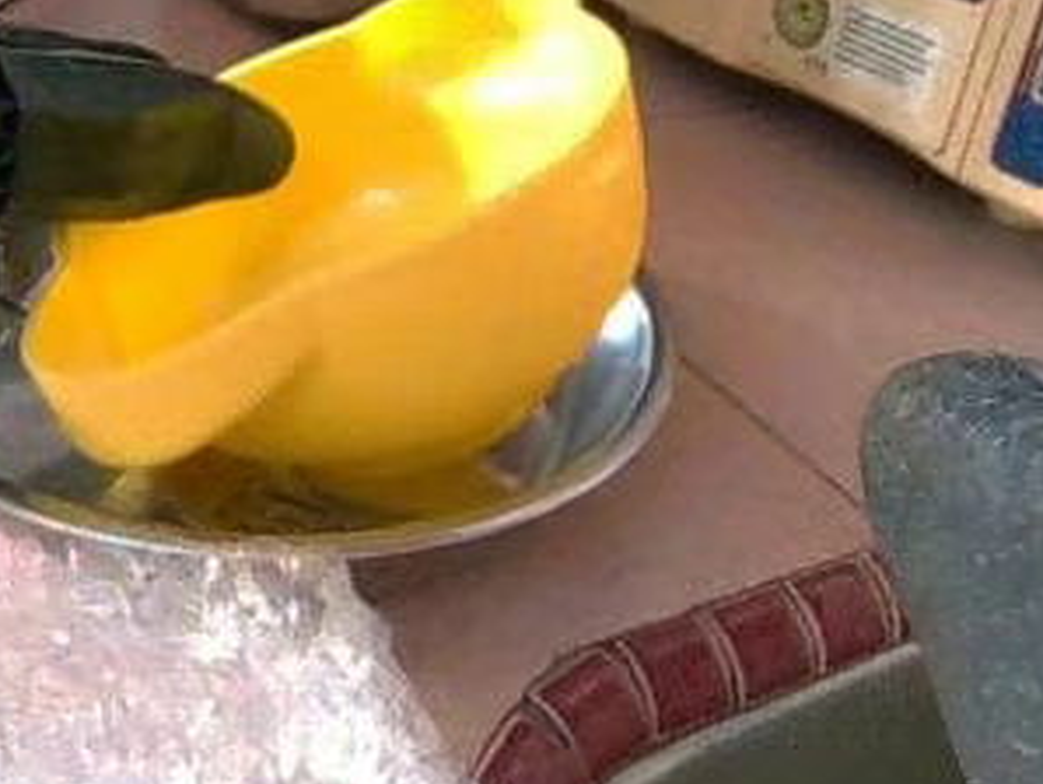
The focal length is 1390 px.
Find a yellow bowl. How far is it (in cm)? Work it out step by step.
Pixel: (362, 320)
Endpoints: (48, 394), (638, 136)
Apparent span = sqrt((638 - 48)^2 + (394 - 136)^2) = 644 px
Physical span: about 10.2 cm
Distance = focal length * physical span / apparent span = 1390 * 10.2 / 644 = 22.0 cm
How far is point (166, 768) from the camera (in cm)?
17.3
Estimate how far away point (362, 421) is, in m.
0.217
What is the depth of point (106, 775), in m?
0.171
